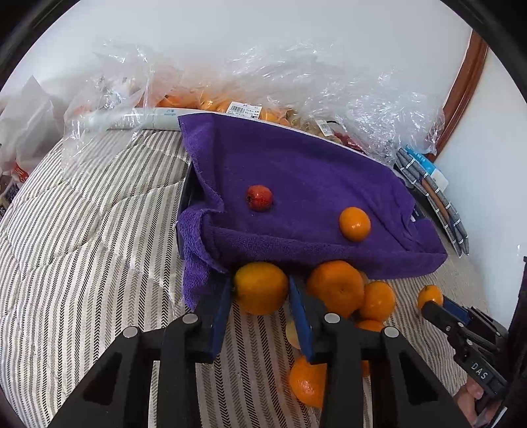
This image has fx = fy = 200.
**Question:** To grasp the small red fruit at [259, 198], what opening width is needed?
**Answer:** 24 millimetres

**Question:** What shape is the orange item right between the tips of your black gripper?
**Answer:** It is round, like a ball.

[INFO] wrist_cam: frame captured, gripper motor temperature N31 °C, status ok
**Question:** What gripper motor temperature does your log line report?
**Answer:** The log line reports a gripper motor temperature of N31 °C.

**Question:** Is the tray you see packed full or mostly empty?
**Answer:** The tray is mostly empty, with just two small items in it.

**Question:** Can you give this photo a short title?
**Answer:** Fruit beside a purple-lined tray

